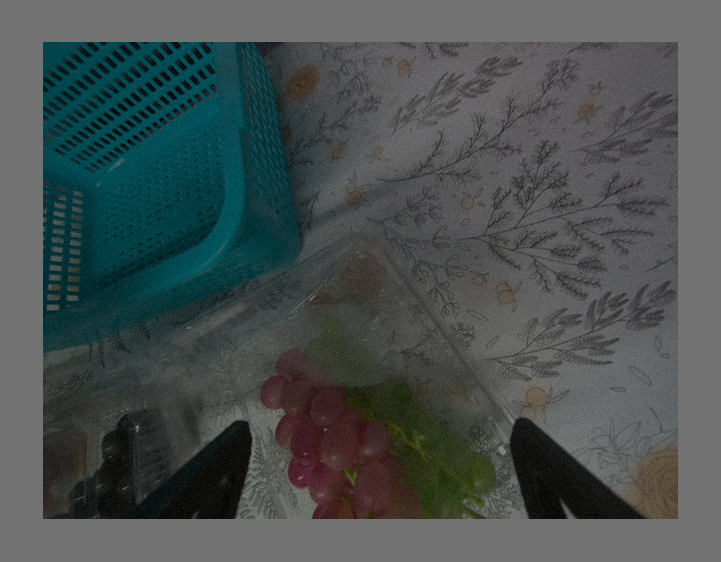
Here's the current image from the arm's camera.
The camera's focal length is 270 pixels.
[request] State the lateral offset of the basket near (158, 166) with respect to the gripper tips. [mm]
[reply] Left 266 mm
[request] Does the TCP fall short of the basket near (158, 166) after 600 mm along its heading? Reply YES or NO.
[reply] NO
